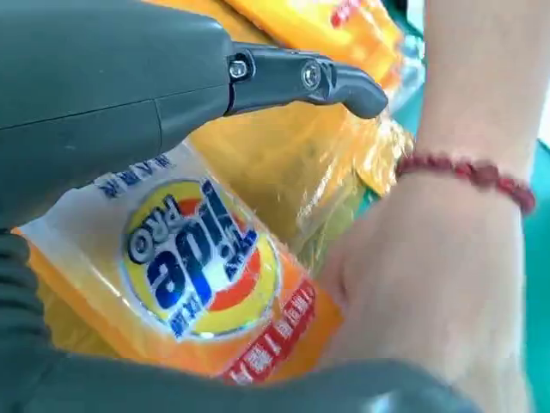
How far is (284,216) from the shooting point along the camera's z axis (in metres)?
0.235

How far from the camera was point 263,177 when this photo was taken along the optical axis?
243 millimetres

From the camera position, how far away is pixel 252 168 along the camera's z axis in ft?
0.793

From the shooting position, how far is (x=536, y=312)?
32.5cm
